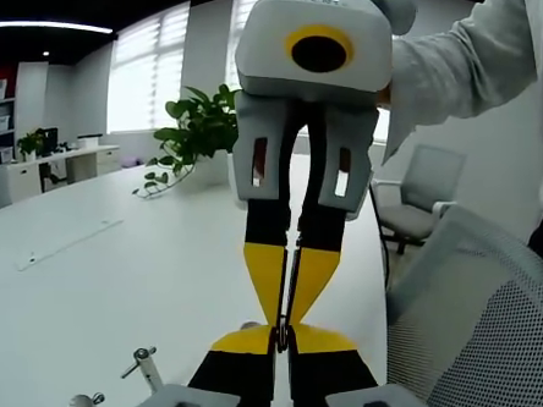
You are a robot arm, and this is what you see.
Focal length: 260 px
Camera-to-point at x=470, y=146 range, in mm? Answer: 1775 mm.
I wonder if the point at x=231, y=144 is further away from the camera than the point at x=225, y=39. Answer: No.
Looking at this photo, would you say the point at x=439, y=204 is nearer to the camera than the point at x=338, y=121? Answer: No.
